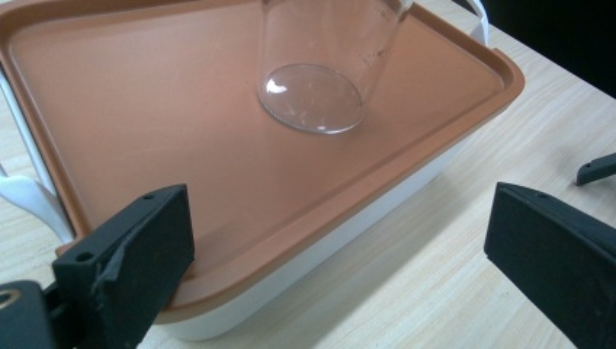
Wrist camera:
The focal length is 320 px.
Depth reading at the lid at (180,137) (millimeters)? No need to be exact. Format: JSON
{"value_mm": 131}

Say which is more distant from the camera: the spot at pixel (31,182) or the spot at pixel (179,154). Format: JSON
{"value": "spot at pixel (179,154)"}

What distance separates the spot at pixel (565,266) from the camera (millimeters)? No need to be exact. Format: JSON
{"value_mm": 68}

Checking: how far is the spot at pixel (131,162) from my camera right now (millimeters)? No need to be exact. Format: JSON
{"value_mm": 119}

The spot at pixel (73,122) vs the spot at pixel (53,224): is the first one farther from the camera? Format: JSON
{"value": true}

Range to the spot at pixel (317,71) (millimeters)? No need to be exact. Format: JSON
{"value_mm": 134}

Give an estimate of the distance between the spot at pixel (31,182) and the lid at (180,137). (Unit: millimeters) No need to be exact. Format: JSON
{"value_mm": 54}

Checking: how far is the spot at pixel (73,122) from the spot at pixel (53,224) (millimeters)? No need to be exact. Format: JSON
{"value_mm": 55}

